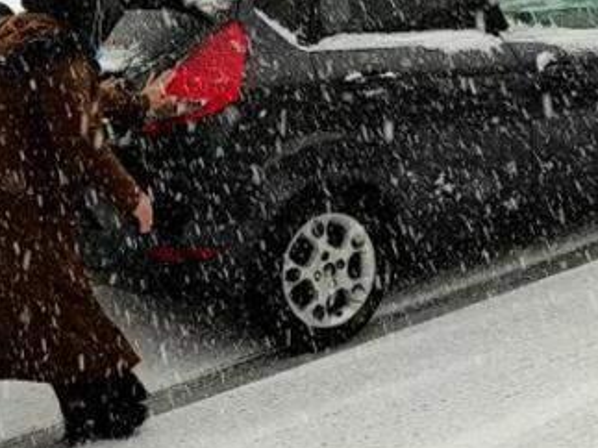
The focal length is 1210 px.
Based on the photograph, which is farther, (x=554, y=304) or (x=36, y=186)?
(x=554, y=304)

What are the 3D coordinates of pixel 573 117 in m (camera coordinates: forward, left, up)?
(5.65, -1.28, 0.50)

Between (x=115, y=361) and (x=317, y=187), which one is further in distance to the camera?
(x=317, y=187)

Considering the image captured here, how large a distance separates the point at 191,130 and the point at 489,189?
156cm

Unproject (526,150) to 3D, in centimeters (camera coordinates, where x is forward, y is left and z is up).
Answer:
(548, -103, 33)

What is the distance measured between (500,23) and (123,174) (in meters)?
2.31

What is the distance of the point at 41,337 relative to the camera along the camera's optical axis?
3854 millimetres

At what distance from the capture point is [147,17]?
476 centimetres

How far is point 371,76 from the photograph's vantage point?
4.88 m

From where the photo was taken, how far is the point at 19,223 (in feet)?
12.5

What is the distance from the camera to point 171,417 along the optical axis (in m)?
4.39

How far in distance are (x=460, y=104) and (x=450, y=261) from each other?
39.3 inches

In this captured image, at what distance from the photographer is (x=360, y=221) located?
4910 mm

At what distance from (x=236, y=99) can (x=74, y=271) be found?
987 mm

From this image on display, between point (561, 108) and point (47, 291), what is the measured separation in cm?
279

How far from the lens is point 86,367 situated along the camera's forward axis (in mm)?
3937

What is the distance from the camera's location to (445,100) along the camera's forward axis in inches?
203

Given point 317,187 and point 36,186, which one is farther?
point 317,187

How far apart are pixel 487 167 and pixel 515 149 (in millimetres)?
190

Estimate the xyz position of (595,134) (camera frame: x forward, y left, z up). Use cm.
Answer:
(574, -140, 42)

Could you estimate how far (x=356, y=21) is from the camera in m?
4.94
